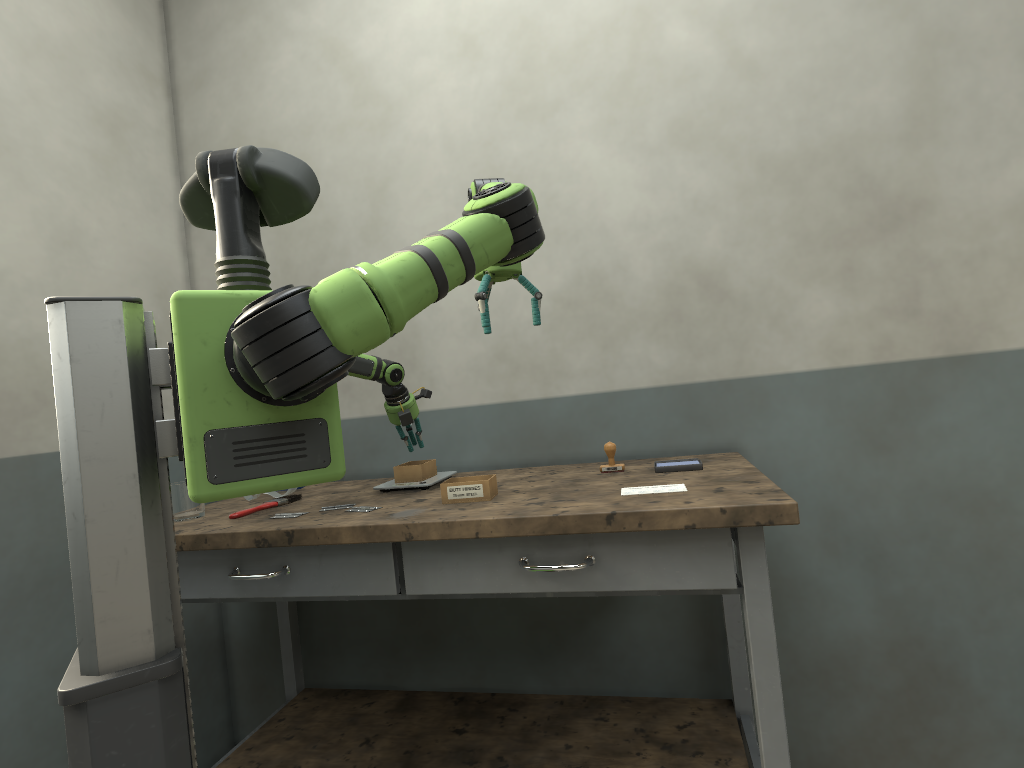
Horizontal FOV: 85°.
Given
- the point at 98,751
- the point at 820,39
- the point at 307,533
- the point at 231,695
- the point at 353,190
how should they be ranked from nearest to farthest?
the point at 98,751
the point at 307,533
the point at 820,39
the point at 353,190
the point at 231,695

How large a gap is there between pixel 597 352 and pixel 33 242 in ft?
5.094

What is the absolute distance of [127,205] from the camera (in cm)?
176.9

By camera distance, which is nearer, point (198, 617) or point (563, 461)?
point (563, 461)

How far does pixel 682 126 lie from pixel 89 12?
182.9 centimetres

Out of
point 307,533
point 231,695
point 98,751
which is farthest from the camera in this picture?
point 231,695

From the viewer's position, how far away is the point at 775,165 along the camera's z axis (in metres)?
1.513

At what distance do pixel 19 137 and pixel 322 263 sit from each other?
81.1 centimetres

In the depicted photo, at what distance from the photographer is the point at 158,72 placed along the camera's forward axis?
6.384ft

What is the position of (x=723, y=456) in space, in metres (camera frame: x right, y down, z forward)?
(0.562, 0.192, 1.483)

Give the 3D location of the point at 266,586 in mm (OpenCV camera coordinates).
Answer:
(-537, 443, 1220)

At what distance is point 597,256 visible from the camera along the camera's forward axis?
64.22 inches

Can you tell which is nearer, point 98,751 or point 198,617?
point 98,751

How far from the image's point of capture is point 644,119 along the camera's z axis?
5.236 feet

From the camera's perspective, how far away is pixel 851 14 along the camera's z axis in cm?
146.6

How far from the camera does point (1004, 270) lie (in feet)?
4.554

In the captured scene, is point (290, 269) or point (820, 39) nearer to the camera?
point (820, 39)

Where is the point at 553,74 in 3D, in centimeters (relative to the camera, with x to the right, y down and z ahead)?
(12.3, -91.9, 165.8)

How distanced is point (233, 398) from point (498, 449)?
45.41 inches

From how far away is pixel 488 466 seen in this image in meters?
1.717

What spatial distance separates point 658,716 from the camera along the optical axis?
1.460 m

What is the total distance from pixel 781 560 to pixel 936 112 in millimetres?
1225

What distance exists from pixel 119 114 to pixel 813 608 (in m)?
2.539
